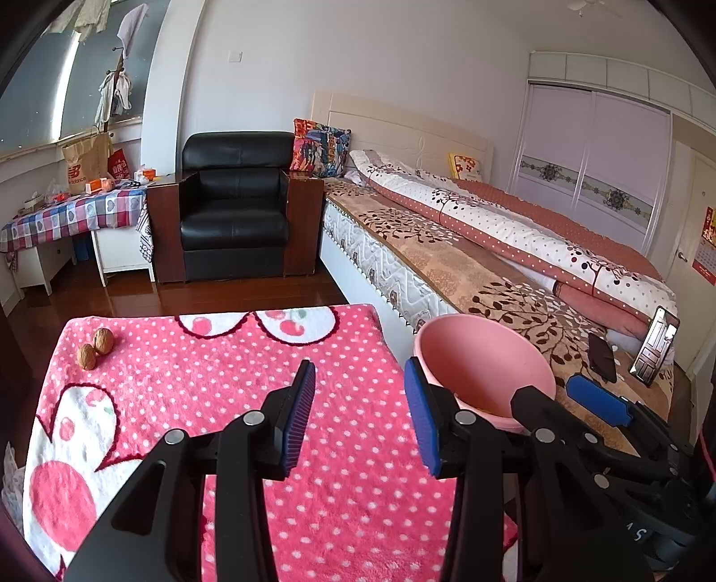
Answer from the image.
The surface at (403, 224) appears at a camera distance of 0.93 metres.
Measured from the camera, the surface at (362, 60) is 1.50 metres away.
Of the surface at (513, 423) and the surface at (549, 128), the camera is closer to the surface at (513, 423).
The distance from the camera to the surface at (245, 401) is 0.27 metres.
Of the surface at (402, 85) and the surface at (210, 175), the one sitting further away is the surface at (402, 85).
The straight-line distance between the surface at (513, 423) and the surface at (403, 224) is 0.79 metres.
